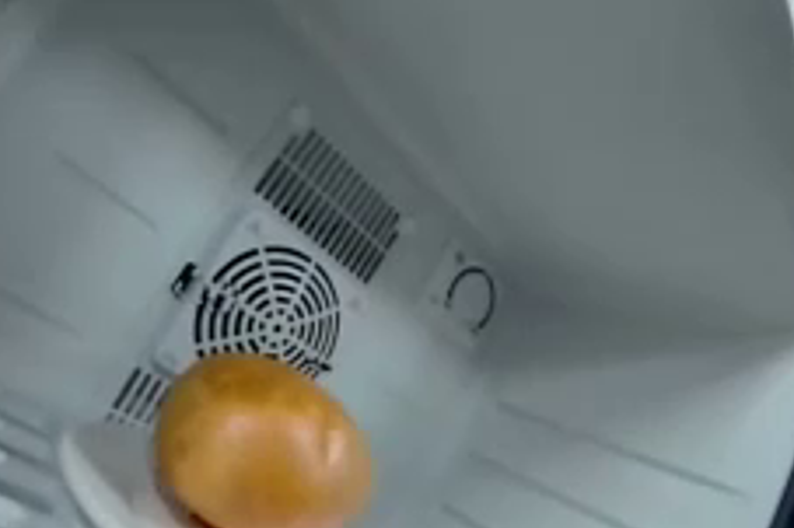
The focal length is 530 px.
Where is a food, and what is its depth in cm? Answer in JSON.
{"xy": [264, 459], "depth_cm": 14.9}
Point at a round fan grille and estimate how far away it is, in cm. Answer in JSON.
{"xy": [271, 302], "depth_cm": 26.2}
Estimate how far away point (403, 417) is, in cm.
33.9
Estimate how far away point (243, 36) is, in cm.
23.2
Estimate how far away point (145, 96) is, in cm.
21.2
